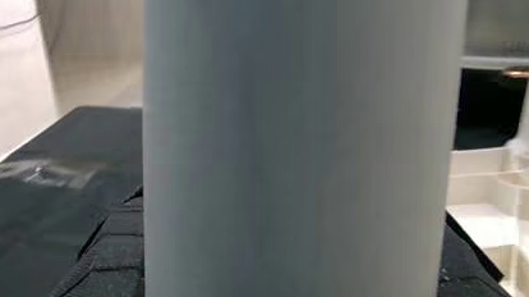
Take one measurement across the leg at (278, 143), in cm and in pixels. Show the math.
Physical size ≈ 3.5 cm
Endpoints: (143, 143), (451, 143)
Size in pixels = 451 - 143 = 308 px
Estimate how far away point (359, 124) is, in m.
0.052
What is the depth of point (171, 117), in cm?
5.6
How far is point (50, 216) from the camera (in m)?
0.621
